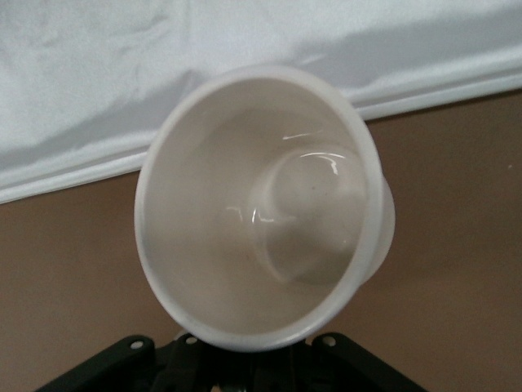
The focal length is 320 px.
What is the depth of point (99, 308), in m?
0.313
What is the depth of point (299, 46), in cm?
21.3
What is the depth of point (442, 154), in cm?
20.3
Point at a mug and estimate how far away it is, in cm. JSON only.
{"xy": [261, 205], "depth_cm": 19.1}
